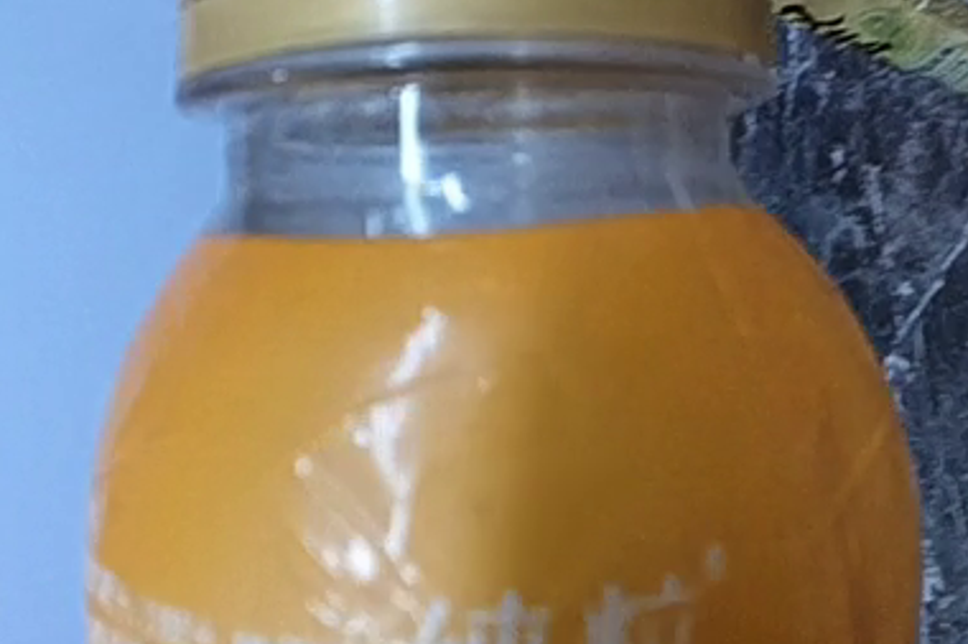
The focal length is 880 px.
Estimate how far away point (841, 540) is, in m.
0.054
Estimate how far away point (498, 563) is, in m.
0.046
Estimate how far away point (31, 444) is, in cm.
52.1
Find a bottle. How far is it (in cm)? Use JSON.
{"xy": [505, 551], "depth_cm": 4.6}
